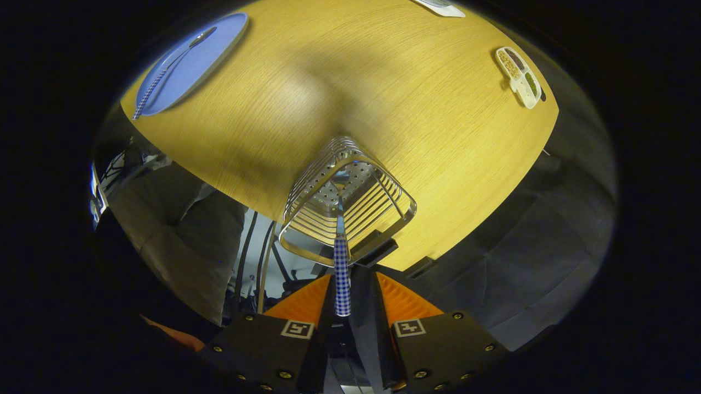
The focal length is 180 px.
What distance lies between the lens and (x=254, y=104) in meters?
0.152

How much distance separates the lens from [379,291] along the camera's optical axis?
101 mm

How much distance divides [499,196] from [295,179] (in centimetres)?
40.1

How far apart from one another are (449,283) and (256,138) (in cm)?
76.2

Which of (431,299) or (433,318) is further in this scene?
(431,299)

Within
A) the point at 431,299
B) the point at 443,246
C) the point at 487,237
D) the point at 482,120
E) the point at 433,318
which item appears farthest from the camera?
the point at 431,299

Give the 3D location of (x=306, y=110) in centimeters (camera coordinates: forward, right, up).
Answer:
(17.0, -4.7, 10.7)

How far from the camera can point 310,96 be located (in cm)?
16.1

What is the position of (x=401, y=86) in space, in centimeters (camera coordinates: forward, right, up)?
(16.5, 5.7, 14.7)

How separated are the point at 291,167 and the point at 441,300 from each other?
734mm

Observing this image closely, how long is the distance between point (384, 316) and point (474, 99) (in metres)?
0.301

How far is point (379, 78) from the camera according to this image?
6.19 inches

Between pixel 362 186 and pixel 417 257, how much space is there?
251mm

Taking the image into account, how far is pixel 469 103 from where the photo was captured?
0.178 meters

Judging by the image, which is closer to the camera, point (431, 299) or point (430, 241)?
point (430, 241)

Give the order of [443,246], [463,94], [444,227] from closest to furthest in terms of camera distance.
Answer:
[463,94] < [444,227] < [443,246]

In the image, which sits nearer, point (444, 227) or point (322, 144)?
point (322, 144)

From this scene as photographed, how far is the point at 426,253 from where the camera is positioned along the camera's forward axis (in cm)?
35.7

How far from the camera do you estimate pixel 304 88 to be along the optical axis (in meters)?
0.154

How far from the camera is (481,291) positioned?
1.348 feet

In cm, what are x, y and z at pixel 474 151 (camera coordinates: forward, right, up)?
(22.5, 19.3, 8.5)

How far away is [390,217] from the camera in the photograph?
273 millimetres

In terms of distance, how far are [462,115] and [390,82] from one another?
115 mm
